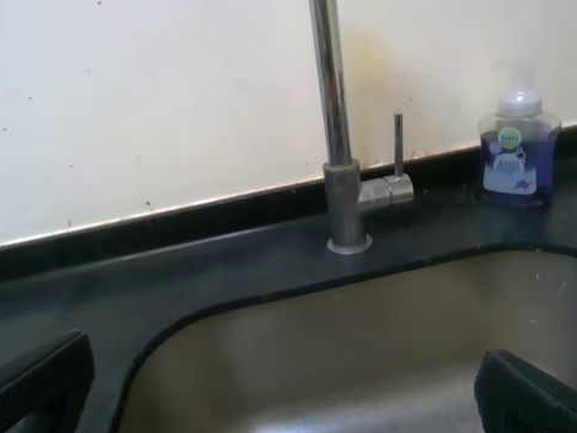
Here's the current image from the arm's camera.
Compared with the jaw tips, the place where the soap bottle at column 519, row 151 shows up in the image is higher.
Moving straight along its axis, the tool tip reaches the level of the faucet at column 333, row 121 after 30.4 centimetres.
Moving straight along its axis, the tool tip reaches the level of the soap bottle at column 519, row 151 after 35.2 centimetres.
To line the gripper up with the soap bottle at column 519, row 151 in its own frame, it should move 25.3 centimetres right and 6.3 centimetres down.
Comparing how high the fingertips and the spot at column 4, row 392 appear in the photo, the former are higher.
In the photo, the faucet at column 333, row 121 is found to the right of the gripper.
